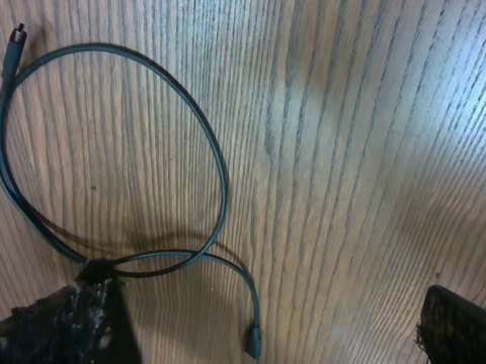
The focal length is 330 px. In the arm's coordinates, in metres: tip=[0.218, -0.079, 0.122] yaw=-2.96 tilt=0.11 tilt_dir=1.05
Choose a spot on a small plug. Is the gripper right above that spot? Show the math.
Small plug: at (252, 339)
Where the gripper would land: (280, 133)
Gap right in the image ≈ -0.021 m
Gap up in the image ≈ -0.204 m
Image right, in the arm's axes = (cos(yaw), sin(yaw)) = (cos(-2.96), sin(-2.96)) = (-0.984, -0.181)
Image up, in the arm's axes = (-sin(yaw), cos(yaw)) = (0.181, -0.984)
Move = gap right × image right + gap up × image up = -0.021 × (-0.984, -0.181) + (-0.204) × (0.181, -0.984) = (-0.016, 0.205) m
New position = tip + move = (0.218, -0.079) + (-0.016, 0.205) = (0.202, 0.126) m
Distance to move = √((-0.016)² + 0.205²) = 0.206 m
Lined up (within 0.02 m)? 0.206 ≥ 0.02, so no
